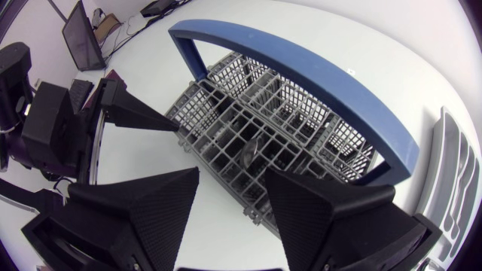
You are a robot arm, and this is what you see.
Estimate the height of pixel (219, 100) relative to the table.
4.7in

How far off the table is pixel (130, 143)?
0.0in

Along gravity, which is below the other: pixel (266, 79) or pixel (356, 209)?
pixel (266, 79)

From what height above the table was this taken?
10.6in

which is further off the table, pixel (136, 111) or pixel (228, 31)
pixel (228, 31)

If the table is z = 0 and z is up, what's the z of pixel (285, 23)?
0.0in

